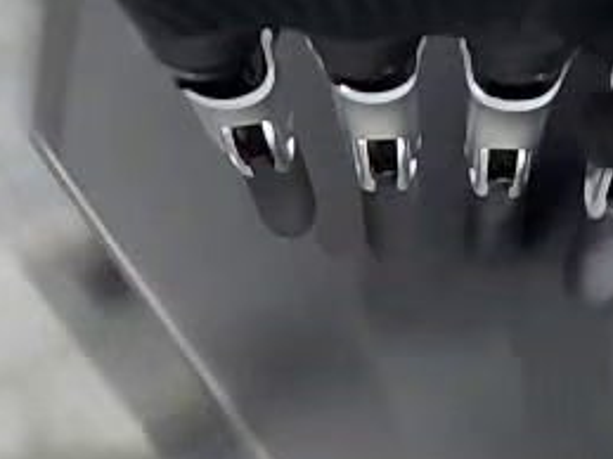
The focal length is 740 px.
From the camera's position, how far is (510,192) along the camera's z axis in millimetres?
170

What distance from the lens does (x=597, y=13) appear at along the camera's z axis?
6.3 centimetres

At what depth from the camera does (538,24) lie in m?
0.07

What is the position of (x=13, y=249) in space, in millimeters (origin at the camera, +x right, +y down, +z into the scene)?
(-233, 22, 680)

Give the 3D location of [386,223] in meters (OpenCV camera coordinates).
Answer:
(0.019, -0.002, 0.180)

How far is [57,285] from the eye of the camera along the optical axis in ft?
2.24

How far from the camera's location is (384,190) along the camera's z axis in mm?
172

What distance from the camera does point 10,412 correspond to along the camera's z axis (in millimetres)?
639

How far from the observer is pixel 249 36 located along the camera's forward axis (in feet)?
0.39

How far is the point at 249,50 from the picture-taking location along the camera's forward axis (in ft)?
0.42

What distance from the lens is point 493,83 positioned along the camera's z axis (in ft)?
0.46

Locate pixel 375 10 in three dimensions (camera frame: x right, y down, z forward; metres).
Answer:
(0.008, -0.023, 0.086)
